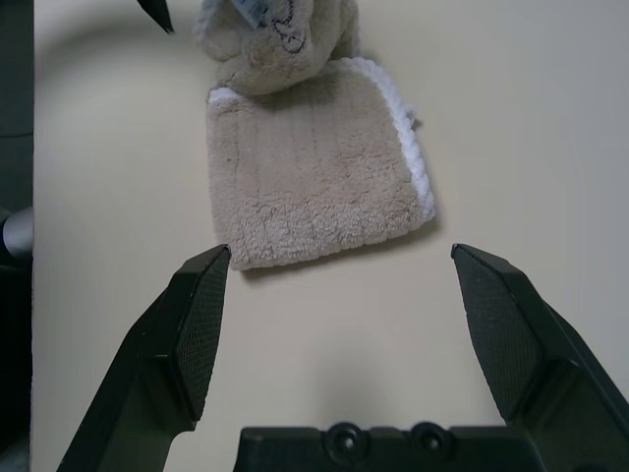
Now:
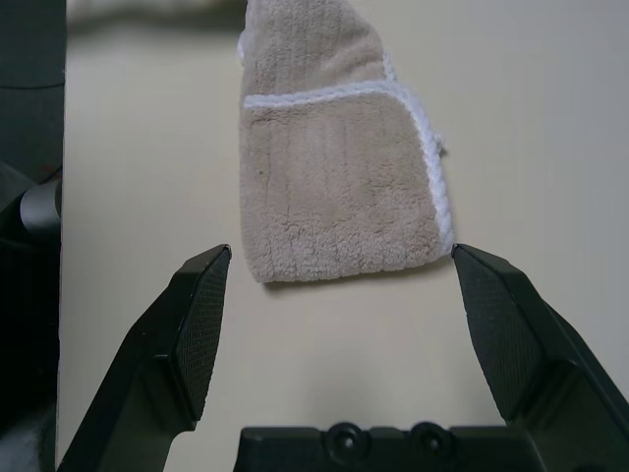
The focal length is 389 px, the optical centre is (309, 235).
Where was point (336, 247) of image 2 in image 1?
[311, 223]
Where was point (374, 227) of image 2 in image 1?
[349, 198]
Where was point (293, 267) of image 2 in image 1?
[269, 250]
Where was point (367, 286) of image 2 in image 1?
[351, 264]
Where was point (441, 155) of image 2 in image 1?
[416, 127]
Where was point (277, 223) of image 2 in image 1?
[248, 206]
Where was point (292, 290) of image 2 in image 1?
[273, 277]
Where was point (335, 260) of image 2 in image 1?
[312, 237]
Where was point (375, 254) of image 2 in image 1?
[353, 225]
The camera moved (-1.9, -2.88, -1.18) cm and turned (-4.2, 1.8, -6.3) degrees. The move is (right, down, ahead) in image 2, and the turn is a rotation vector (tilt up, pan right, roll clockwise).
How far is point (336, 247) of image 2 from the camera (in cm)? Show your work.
In image 1: (311, 223)
Lens distortion: small
With the camera's turn undone = (311, 223) rotated by (4.2, -1.8, 6.3) degrees = (302, 194)
Parallax in y = 194 - 247 = -53 px
Pixels from centre = 194 - 235 = -41 px
Depth = (focal length × move down - pixels from centre × move ahead) / parallax = (389 × (-2.88) - (-41) × (-1.18)) / (-53) = (-1120.32 - 48.38) / (-53) = -1168.7 / (-53) = 22.1 cm
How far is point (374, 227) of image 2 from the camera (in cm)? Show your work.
In image 1: (349, 198)
Lens distortion: small
With the camera's turn undone = (349, 198) rotated by (4.2, -1.8, 6.3) degrees = (342, 173)
Parallax in y = 173 - 227 = -54 px
Pixels from centre = 173 - 235 = -62 px
Depth = (focal length × move down - pixels from centre × move ahead) / parallax = (389 × (-2.88) - (-62) × (-1.18)) / (-54) = (-1120.32 - 73.16) / (-54) = -1193.48 / (-54) = 22.1 cm
